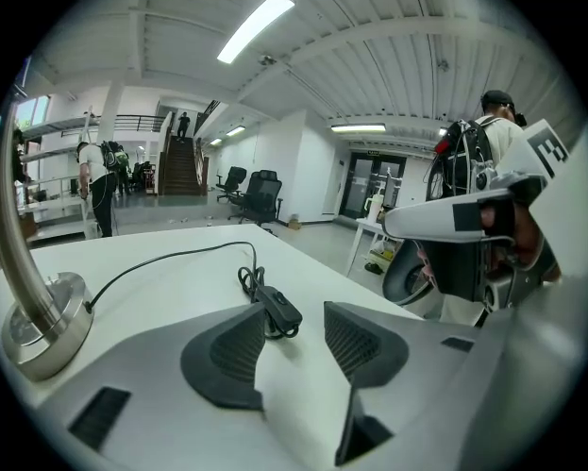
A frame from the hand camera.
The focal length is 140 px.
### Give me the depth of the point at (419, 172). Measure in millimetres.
Maybe 2949 mm.

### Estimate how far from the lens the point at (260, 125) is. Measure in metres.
Its depth is about 3.460 m.

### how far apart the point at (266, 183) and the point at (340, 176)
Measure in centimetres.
That's roughly 286.1 cm.

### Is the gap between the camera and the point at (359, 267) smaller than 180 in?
Yes

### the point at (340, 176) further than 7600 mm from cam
No

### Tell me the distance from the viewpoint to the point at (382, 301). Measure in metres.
I'd estimate 0.215 m.

